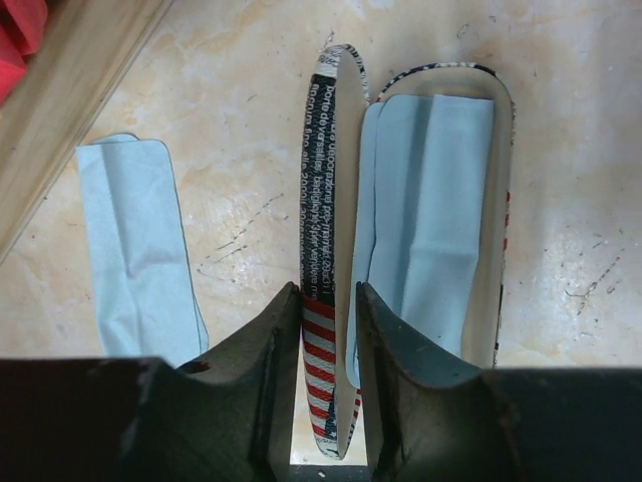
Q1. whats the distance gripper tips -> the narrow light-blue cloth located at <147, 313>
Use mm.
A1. 138 mm away.

